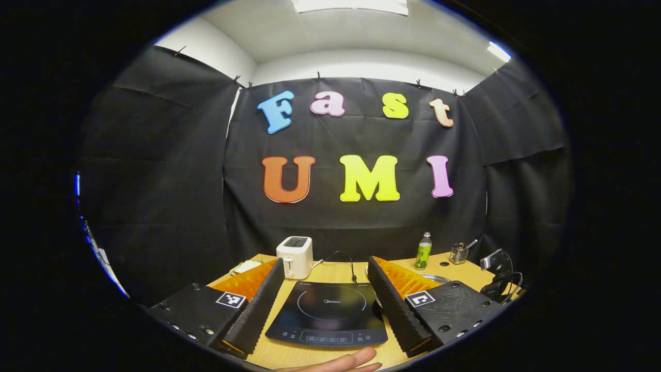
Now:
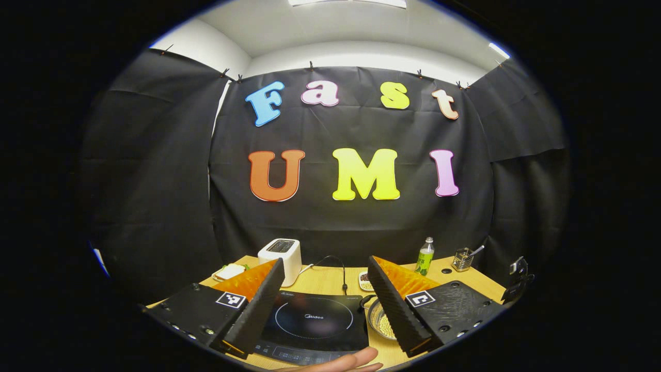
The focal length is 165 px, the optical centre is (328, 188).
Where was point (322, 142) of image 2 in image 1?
[330, 149]
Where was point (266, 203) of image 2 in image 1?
[279, 204]
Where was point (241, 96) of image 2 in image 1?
[253, 103]
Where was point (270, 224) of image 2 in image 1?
[283, 224]
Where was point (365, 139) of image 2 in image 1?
[369, 147]
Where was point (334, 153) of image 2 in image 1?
[341, 159]
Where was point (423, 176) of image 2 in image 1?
[421, 180]
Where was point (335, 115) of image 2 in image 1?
[341, 124]
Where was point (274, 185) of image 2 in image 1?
[286, 188]
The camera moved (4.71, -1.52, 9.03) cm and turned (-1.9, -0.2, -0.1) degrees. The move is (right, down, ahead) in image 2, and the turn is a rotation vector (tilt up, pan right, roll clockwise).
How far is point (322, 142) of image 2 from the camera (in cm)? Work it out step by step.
Same point in image 1: (330, 149)
Lens distortion: too large to triangulate
Depth by eye ≈ 80.9 cm
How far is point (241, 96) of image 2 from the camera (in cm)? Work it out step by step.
Same point in image 1: (253, 103)
Lens distortion: too large to triangulate
Depth by eye ≈ 82.8 cm
